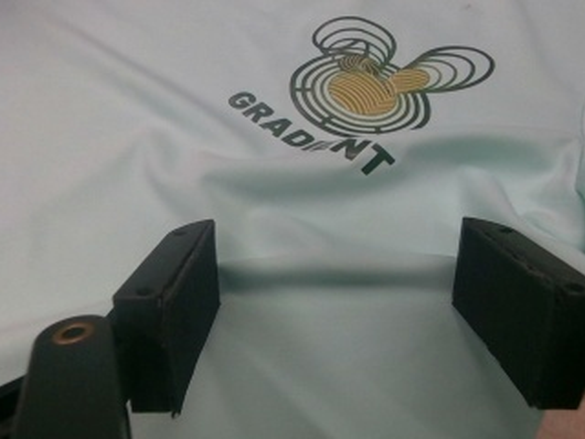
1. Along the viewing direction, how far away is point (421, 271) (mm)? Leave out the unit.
103
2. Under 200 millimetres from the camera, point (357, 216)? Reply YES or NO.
YES
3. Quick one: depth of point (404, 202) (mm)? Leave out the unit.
126
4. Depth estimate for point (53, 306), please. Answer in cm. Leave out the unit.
9.7
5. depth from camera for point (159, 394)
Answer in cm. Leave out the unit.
6.6
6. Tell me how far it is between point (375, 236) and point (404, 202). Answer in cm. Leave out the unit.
1.9
